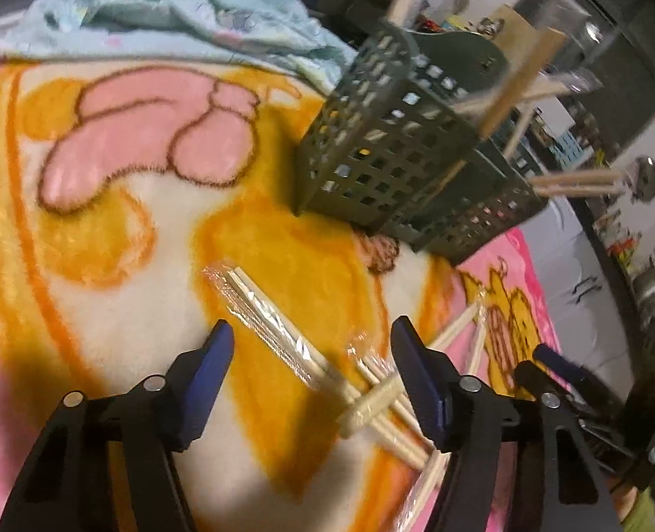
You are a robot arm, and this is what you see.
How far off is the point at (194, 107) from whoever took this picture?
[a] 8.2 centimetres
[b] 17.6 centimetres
b
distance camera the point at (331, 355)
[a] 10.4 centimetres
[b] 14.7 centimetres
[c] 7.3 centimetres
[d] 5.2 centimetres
b
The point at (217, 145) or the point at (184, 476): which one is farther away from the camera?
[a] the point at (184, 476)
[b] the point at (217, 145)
b
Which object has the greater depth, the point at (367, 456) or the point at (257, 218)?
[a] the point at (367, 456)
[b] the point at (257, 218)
b
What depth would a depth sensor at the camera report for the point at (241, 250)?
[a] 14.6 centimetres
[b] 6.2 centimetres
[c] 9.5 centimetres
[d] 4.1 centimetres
a
